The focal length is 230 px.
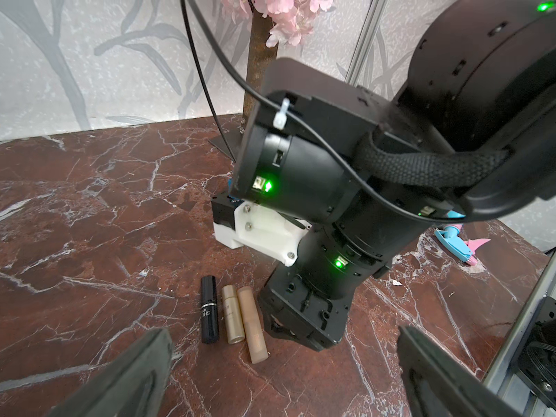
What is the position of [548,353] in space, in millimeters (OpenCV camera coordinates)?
(392, 197, 331)

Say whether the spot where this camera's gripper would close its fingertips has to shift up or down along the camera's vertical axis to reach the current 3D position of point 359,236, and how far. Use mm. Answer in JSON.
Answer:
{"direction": "up", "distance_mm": 34}

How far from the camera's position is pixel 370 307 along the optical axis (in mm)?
353

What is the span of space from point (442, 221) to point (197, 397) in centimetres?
28.1

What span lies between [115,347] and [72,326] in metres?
0.055

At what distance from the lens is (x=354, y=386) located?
28.2 centimetres

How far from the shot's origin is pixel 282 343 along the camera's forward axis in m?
0.299

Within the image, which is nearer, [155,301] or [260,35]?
[155,301]

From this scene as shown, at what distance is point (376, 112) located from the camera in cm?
10.7

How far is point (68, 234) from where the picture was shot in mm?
340

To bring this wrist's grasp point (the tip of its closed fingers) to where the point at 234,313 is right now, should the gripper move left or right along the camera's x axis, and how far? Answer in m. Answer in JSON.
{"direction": "left", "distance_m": 0.056}

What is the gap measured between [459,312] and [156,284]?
466mm

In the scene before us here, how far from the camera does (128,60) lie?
0.490 m

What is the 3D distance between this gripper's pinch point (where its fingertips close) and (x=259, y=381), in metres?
0.221

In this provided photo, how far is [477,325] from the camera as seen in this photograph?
0.365m

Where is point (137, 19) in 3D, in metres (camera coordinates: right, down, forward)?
(-0.274, -0.345, 0.458)

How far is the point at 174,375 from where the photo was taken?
25.8cm

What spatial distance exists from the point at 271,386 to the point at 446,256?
0.399 meters

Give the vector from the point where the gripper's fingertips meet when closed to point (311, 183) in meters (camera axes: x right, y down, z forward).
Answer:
(0.014, -0.061, 0.013)

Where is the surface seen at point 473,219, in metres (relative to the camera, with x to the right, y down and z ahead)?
(0.082, 0.004, 0.096)

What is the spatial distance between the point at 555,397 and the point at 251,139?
1.640 feet

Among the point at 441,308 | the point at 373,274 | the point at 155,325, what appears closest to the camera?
the point at 373,274

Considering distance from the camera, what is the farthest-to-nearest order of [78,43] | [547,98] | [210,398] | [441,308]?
1. [78,43]
2. [441,308]
3. [210,398]
4. [547,98]

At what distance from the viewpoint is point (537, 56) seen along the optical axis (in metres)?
0.072

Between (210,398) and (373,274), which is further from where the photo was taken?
(210,398)

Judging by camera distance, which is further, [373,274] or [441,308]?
[441,308]

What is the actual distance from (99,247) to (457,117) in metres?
0.415
